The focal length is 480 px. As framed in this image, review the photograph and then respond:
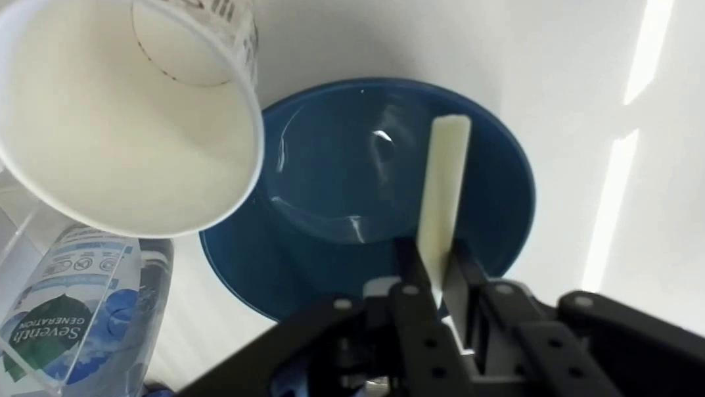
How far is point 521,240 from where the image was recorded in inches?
10.58

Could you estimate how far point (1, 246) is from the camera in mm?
318

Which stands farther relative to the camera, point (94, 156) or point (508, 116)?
point (508, 116)

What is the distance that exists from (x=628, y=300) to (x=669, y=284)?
0.108 feet

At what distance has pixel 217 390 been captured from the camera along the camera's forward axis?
3.53 inches

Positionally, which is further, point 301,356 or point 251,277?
point 251,277

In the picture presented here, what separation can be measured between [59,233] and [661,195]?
1.377ft

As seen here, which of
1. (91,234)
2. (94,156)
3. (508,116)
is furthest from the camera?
(91,234)

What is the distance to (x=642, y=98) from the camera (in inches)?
11.43

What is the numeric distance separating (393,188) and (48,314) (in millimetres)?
214

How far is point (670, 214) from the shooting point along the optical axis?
35.0 centimetres

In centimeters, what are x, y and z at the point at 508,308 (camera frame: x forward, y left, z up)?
(11.8, -3.8, -2.7)

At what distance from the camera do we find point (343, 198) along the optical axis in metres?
0.33

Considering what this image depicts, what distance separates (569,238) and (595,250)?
2.7 cm

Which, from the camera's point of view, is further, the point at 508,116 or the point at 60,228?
the point at 60,228

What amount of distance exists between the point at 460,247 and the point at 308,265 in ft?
0.61

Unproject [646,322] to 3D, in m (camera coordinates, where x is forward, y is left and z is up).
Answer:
(0.112, -0.068, -0.029)

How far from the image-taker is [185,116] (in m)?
0.26

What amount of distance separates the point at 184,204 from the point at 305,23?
11.5 cm

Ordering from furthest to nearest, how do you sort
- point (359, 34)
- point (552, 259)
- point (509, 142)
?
point (552, 259), point (359, 34), point (509, 142)

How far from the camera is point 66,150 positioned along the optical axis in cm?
18.3

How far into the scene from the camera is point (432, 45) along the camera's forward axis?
0.870ft

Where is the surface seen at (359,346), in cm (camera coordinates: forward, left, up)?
(11.8, -0.2, -3.7)
